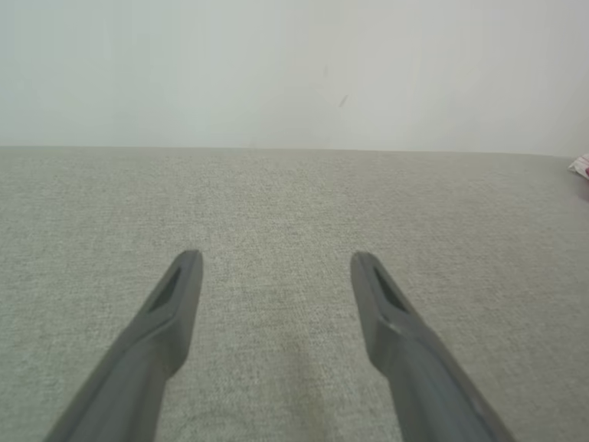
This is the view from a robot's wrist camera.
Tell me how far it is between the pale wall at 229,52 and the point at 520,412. The real-world distance between the pale wall at 229,52 and the point at 520,412 is approximately 45.5 centimeters.
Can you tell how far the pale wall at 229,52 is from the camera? The pale wall at 229,52 sits 46.0 centimeters from the camera.
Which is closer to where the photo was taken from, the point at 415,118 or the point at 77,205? Of the point at 415,118 and the point at 77,205, the camera is closer to the point at 77,205.
